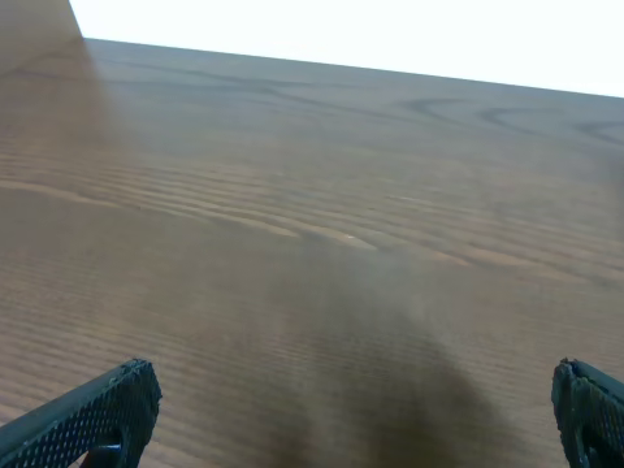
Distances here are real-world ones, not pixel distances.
What's the length of the vector from pixel (102, 137) to pixel (17, 248)? Roughly is fine. Don't use digits. One hundred sixty-four millimetres.
What's the extra depth of pixel (61, 100) beyond pixel (302, 424)? Roughly is fine. Don't use digits. Two hundred ninety-one millimetres.
Guess how far pixel (18, 247) is from the lens. Roughly is fine. Don't use digits. Three hundred forty millimetres.
What distance is pixel (17, 248) from the camera at? Roughly is fine. Don't use digits. Three hundred thirty-nine millimetres.
Can you tell how far pixel (597, 260) is from the camera? Roughly is fine. Don't use digits. Three hundred six millimetres.
how far away is pixel (102, 137) from the camera in this shot
Roughly is fine. Don't use digits. Four hundred fifty-eight millimetres.
